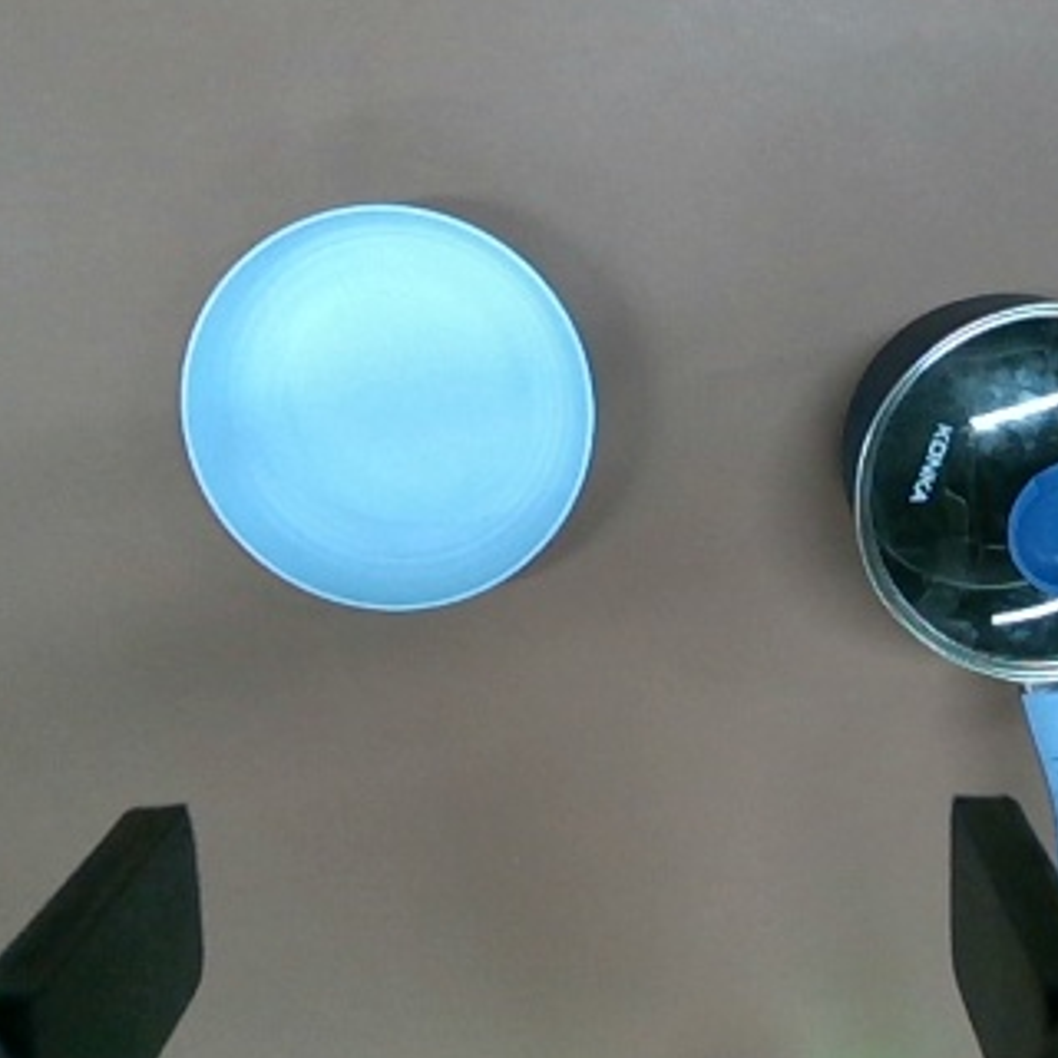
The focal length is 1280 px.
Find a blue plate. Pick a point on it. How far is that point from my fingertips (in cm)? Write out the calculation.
Where the fingertips would meet: at (575, 824), depth: about 16.4 cm
Blue plate: at (391, 411), depth: about 63.9 cm
Forward = object depth - fingertip depth = 63.9 - 16.4 = 47.5 cm
Right of the fingertips: about -12.3 cm
Down from the fingertips: about -3.3 cm
Distance = sqrt(forward^2 + right^2 + down^2) = sqrt(47.5^2 + (-12.3)^2 + (-3.3)^2) = 49.2 cm
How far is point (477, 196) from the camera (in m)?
0.624
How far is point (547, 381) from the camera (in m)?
0.635
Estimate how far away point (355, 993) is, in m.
0.689
